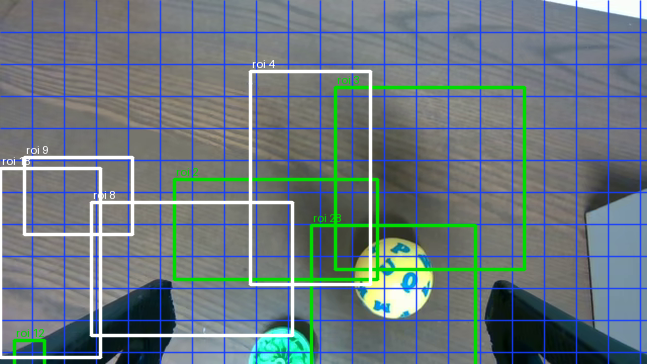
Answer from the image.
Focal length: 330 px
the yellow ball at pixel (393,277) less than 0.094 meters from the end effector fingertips nope
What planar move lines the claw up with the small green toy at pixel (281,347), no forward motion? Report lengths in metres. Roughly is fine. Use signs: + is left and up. (0.04, -0.16)
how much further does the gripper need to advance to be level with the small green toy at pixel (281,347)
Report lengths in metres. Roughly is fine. 0.11
